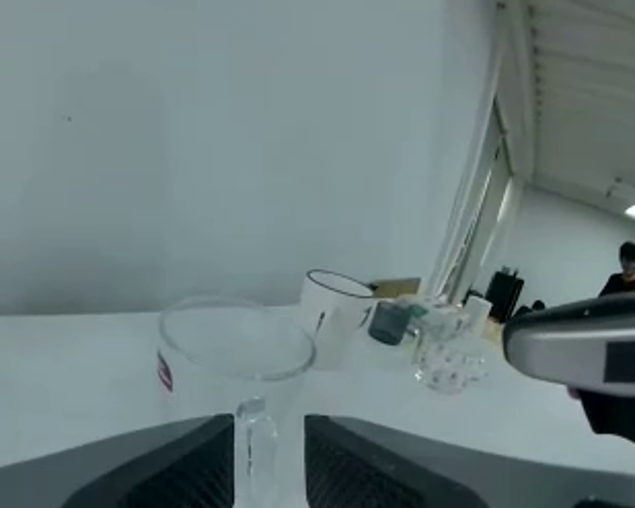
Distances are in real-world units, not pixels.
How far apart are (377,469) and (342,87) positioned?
28.65 inches

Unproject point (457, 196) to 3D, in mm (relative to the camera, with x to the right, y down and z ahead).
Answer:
(778, -320, 1683)

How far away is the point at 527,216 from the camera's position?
466.7 cm

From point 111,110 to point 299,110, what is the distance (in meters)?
0.35

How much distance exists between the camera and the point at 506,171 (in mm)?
4106

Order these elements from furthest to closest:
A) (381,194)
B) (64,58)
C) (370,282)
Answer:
(370,282)
(381,194)
(64,58)

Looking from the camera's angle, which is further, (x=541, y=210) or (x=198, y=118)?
(x=541, y=210)

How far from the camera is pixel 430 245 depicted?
5.068 ft

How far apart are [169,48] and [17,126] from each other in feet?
0.74

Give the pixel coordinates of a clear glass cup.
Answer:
(237,348)

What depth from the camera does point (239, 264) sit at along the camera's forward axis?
0.57 meters

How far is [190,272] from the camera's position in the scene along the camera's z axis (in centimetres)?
49.0

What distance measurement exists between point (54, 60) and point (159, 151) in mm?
181

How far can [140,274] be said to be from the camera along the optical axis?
1.385 feet

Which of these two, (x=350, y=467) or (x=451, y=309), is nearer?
(x=350, y=467)

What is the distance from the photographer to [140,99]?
349mm

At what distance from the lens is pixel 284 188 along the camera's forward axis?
1.999ft

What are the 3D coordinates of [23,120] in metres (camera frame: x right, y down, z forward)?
(-0.329, -0.162, 0.246)
